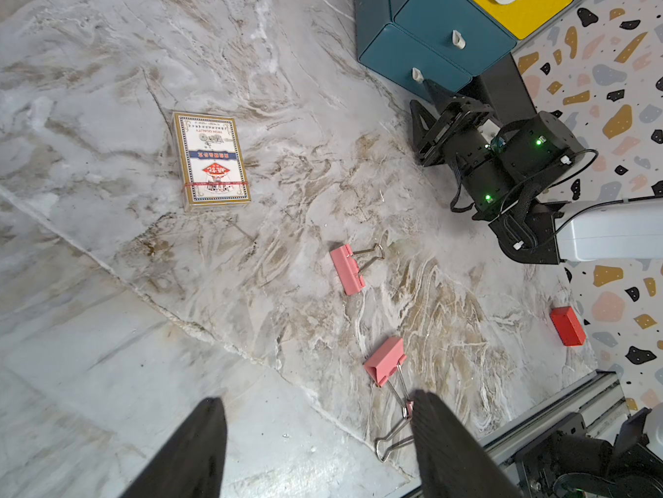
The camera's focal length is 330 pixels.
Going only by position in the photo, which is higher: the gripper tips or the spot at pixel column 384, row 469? the gripper tips
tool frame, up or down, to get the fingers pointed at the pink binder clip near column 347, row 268 down
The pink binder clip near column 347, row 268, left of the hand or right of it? right
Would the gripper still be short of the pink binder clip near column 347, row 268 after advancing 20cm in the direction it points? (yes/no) yes
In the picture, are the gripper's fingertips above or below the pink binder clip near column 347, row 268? below
